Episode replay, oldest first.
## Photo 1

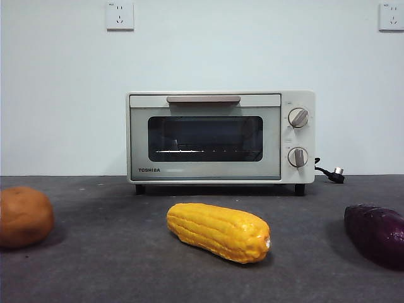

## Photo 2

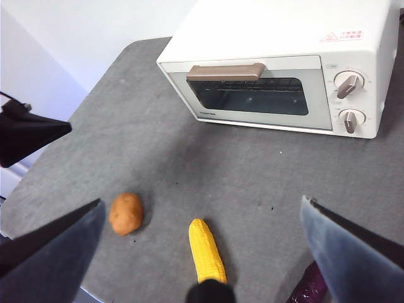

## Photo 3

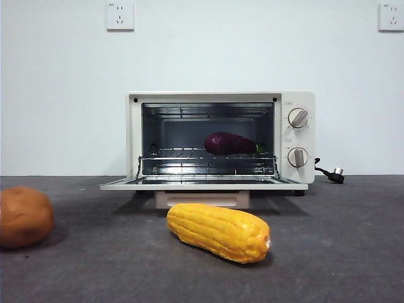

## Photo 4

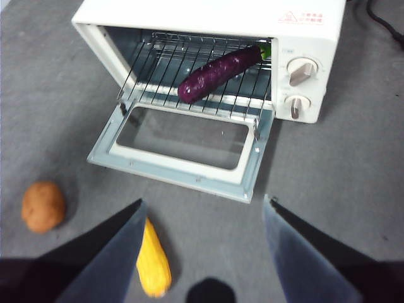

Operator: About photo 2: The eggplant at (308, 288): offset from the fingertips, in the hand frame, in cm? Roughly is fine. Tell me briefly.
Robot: Approximately 13 centimeters right, 23 centimeters down and 17 centimeters forward.
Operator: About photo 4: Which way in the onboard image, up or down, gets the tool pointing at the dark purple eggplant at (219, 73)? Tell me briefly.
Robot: Up, in the image.
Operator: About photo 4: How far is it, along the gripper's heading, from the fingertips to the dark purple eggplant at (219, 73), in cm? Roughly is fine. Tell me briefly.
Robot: 32 centimeters from the fingertips.
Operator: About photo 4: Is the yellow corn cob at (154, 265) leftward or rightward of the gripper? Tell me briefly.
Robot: That's left.
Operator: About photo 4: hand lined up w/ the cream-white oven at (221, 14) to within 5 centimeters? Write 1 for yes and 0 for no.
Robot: 0
